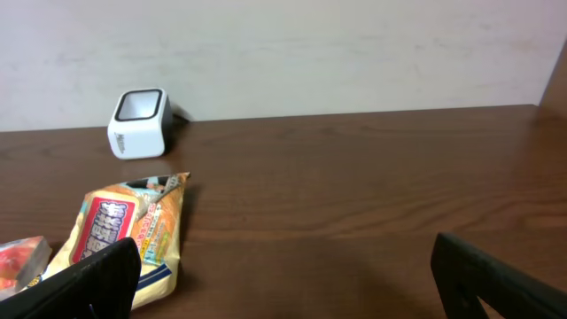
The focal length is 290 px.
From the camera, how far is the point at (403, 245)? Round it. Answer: 29 cm.
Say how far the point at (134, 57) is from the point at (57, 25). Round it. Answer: 14 cm.
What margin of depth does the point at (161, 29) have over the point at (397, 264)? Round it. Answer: 24 cm.
